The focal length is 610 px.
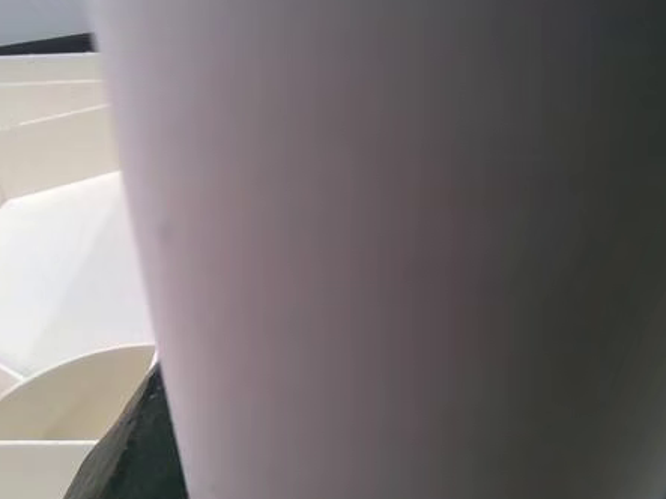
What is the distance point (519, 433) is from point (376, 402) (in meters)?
0.014

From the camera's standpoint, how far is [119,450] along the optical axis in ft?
0.206

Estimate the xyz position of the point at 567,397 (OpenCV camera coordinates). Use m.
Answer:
(0.021, 0.013, 0.055)

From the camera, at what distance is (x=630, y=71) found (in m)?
0.043

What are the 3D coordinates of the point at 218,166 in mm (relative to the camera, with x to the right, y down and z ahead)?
(-9, -7, 50)

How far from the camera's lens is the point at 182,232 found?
5.5 centimetres

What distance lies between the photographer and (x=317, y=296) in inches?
2.04

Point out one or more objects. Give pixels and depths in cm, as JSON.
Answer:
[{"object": "white leg", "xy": [432, 268], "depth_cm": 4.9}]

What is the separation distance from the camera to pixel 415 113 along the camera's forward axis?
0.045m

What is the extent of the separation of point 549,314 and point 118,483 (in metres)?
0.044

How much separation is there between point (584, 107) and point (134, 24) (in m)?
0.035

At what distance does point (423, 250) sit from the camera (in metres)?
0.049

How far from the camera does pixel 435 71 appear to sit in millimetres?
44

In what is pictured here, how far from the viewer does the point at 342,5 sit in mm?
43

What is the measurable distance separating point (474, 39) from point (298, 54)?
1.2 cm
